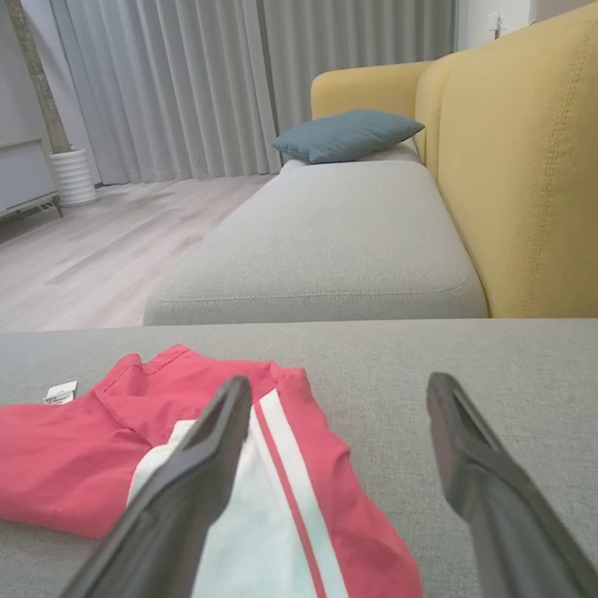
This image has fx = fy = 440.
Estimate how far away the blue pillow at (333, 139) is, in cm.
174.4
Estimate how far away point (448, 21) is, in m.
3.06
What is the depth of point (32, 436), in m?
0.32
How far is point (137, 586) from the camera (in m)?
0.06
